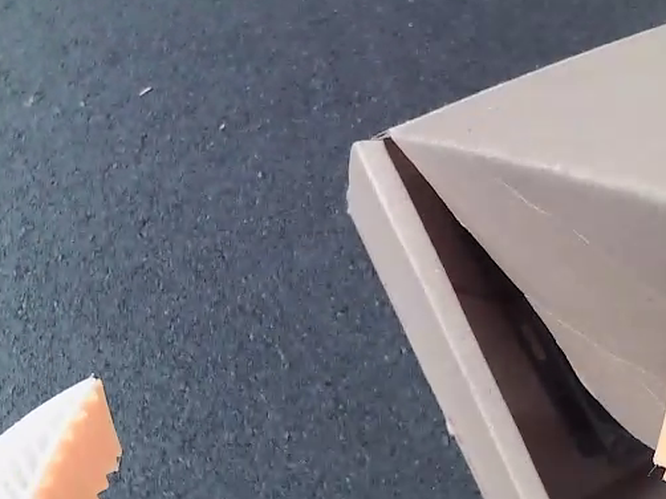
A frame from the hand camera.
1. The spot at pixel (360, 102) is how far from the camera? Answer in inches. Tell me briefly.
The distance between the lens and the spot at pixel (360, 102) is 9.8 inches.
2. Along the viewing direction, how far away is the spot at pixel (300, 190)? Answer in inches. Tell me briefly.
The distance from the camera to the spot at pixel (300, 190) is 9.6 inches.
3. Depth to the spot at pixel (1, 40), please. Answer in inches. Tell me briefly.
The spot at pixel (1, 40) is at a depth of 10.1 inches.
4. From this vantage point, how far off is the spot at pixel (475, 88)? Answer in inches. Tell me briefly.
From the viewpoint of this photo, the spot at pixel (475, 88) is 9.8 inches away.
